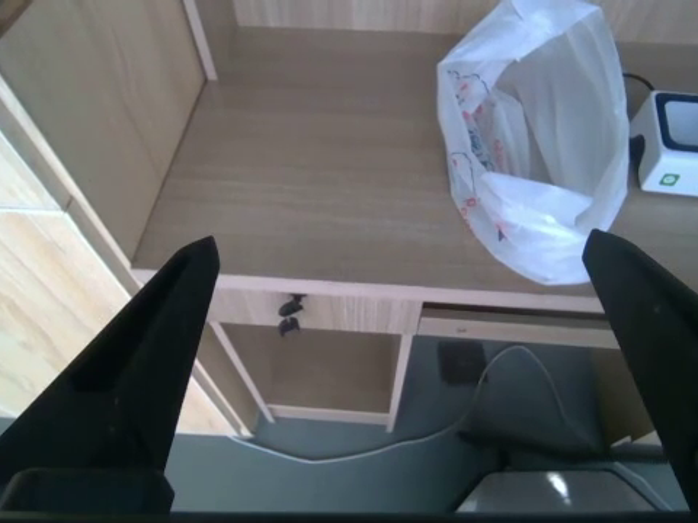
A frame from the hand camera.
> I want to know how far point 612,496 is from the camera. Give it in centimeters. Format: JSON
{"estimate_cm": 104.3}
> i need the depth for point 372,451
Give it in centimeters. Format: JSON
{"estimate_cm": 110.1}
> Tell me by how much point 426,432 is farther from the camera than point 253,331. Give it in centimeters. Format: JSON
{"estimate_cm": 22.7}
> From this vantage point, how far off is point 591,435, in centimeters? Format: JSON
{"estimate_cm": 111.3}
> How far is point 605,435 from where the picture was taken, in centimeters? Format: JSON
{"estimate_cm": 110.3}
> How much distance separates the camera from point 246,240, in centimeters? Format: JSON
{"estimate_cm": 54.8}
